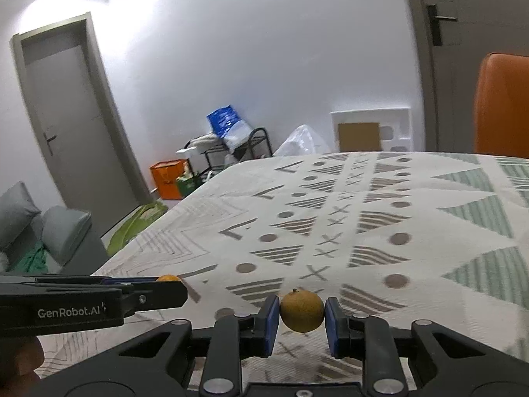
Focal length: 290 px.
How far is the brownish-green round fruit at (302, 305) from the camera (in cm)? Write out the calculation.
Actual span: about 1.9 cm
Edge pixels: (299, 332), (304, 290)
Span in pixels = sqrt((304 - 299)^2 + (332 - 290)^2) = 42 px
Depth = focal length * actual span / span in pixels = 290 * 1.9 / 42 = 13.1 cm
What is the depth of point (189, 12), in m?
1.452
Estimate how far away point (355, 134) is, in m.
1.566
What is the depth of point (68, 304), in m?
0.096
